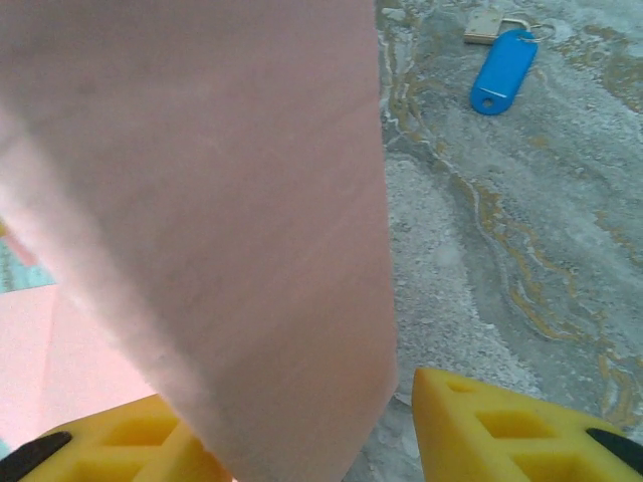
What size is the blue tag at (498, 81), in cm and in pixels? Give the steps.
Physical span ≈ 5.0 cm
Opposite edges: (482, 114), (524, 30)
Apparent span = √((524 − 482)² + (114 − 30)²) = 94 px
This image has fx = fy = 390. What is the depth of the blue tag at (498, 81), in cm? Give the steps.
Depth = focal length × physical span ÷ apparent span = 390 × 5.0 ÷ 94 = 20.7 cm
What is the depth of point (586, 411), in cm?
16.7
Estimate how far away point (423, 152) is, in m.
0.22
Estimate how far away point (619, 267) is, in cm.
17.5
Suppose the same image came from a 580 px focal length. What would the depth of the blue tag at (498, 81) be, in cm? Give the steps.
Depth = focal length × physical span ÷ apparent span = 580 × 5.0 ÷ 94 = 30.9 cm
